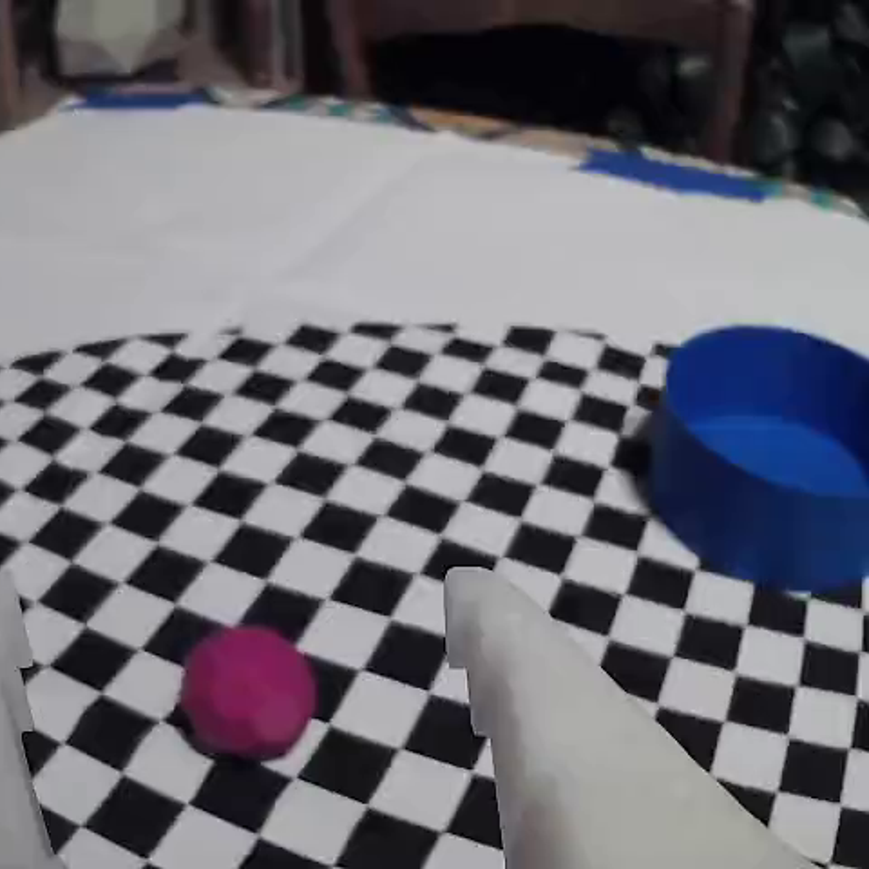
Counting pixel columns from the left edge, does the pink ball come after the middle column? no
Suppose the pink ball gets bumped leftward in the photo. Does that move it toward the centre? no
